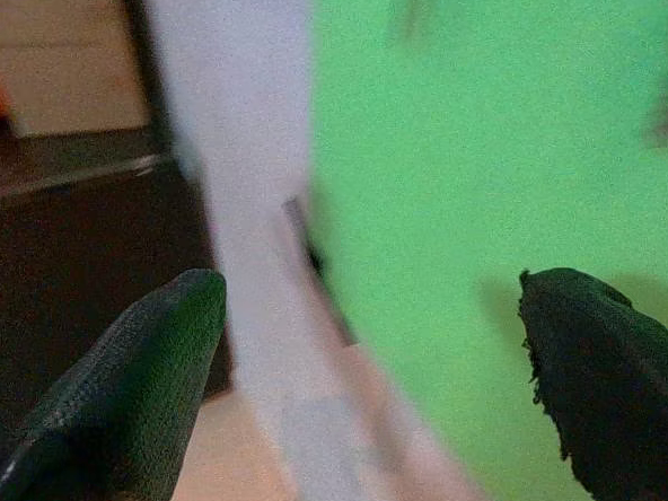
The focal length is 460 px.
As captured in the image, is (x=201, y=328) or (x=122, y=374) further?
(x=201, y=328)

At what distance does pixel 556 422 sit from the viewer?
0.286 feet

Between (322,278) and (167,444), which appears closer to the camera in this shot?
(167,444)

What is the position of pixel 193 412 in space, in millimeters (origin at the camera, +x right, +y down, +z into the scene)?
(-25, 29, 83)

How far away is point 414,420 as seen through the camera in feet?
0.95

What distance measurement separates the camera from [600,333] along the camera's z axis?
74mm

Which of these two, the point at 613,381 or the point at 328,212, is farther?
the point at 328,212

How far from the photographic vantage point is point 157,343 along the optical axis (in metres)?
0.07

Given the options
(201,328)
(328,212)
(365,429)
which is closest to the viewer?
(201,328)

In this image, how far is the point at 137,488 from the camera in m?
0.06

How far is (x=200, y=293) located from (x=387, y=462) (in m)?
0.32

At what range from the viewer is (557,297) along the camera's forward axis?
0.284 ft

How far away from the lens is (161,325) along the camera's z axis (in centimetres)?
7.2

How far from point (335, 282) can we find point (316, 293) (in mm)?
54

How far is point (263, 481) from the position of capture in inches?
31.90

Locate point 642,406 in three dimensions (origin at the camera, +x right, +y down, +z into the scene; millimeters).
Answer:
(44, 22, 64)

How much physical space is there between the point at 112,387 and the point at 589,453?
0.248 feet

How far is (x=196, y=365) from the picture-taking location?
8.3 cm

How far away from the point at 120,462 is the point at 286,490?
84.1 cm

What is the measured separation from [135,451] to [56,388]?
1.3cm

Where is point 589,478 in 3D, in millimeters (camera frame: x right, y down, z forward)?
(43, 39, 77)

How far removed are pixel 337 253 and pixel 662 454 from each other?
260mm

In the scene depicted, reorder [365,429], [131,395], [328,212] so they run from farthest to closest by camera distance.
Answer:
[365,429]
[328,212]
[131,395]
